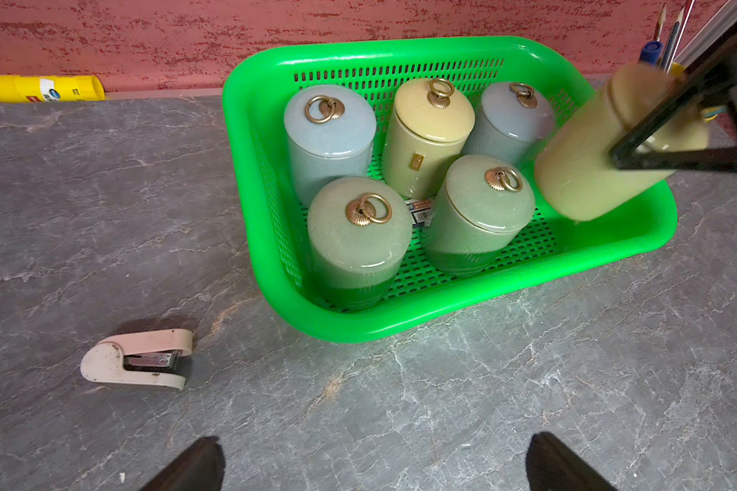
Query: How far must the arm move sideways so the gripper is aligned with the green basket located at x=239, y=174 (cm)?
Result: Approximately 9.6 centimetres to the left.
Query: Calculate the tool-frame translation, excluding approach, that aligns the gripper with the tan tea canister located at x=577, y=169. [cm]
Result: You'd move 16.0 centimetres to the right and 4.1 centimetres up.
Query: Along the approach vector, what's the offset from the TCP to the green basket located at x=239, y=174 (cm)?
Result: 17.1 centimetres or so.
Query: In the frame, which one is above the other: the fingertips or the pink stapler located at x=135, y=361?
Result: The pink stapler located at x=135, y=361 appears above the fingertips in the frame.
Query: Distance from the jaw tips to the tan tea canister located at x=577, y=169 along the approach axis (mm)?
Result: It's 195 millimetres.
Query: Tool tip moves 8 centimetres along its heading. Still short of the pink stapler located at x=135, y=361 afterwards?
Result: yes
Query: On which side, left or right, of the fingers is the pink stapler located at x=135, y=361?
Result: Left, I think.
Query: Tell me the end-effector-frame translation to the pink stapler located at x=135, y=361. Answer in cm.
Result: The hand-frame displacement from the fingertips to the pink stapler located at x=135, y=361 is 17.8 centimetres to the left, 7.6 centimetres down and 12.1 centimetres forward.
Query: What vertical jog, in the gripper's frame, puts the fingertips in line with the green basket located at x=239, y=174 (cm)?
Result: In the end effector's frame, the vertical correction needed to align with the green basket located at x=239, y=174 is 4.2 centimetres up.
